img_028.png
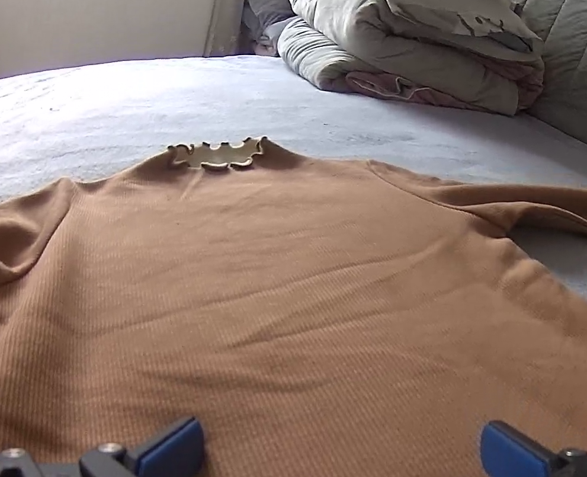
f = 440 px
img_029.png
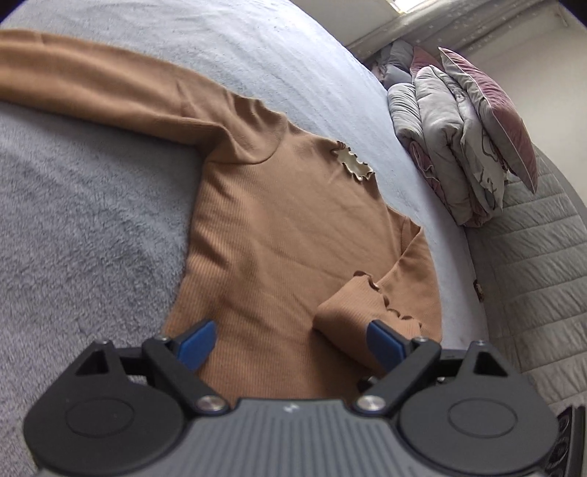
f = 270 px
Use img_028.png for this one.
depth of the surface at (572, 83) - 0.86 m
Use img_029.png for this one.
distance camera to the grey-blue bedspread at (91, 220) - 0.13 m
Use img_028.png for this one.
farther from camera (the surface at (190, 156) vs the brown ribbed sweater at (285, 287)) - The surface at (190, 156)
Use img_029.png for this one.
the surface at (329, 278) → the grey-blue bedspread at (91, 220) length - 0.21 m
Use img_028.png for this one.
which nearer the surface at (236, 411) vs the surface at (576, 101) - The surface at (236, 411)
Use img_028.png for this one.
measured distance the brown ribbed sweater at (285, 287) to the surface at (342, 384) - 0.07 m
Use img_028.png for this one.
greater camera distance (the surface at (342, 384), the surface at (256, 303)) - The surface at (256, 303)
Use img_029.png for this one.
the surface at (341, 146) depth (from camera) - 0.37 m
